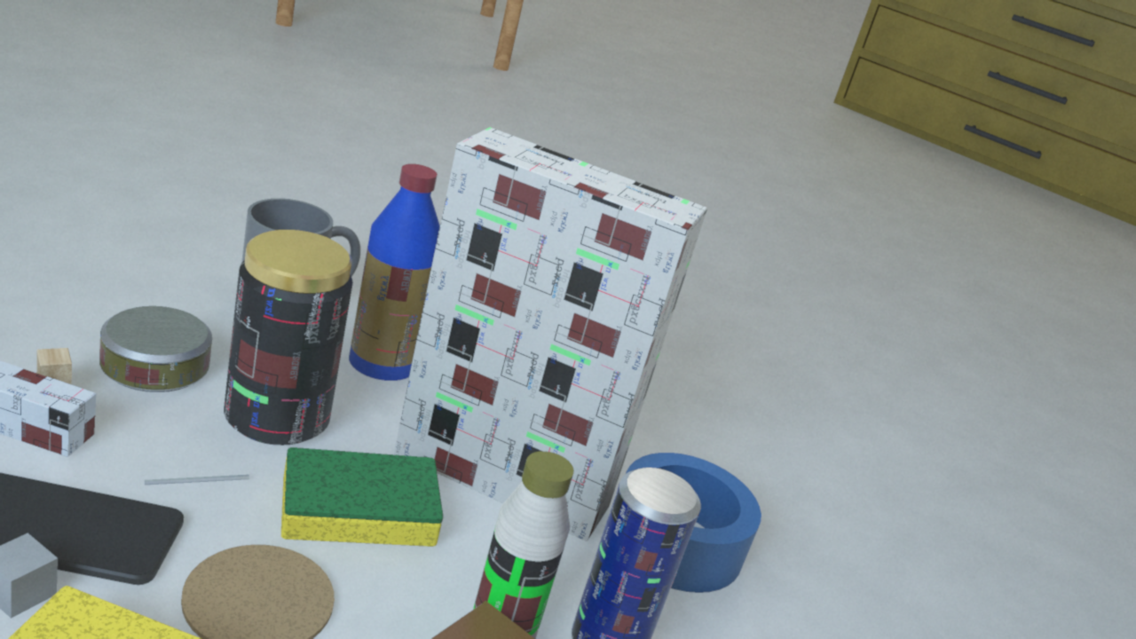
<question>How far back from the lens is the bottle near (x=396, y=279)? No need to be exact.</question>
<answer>90cm.</answer>
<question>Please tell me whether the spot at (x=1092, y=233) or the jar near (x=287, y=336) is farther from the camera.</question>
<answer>The spot at (x=1092, y=233) is the farther one.</answer>
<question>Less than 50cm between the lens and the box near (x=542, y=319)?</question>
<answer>nope</answer>
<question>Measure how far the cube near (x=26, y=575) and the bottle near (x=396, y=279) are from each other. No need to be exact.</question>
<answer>Looks like 37cm.</answer>
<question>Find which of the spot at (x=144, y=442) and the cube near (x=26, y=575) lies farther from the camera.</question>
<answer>The spot at (x=144, y=442) is the farther one.</answer>
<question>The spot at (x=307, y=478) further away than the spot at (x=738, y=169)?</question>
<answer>nope</answer>
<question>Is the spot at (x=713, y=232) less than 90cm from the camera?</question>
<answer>nope</answer>
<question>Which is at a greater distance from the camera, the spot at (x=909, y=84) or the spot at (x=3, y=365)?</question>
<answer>The spot at (x=909, y=84) is further away.</answer>
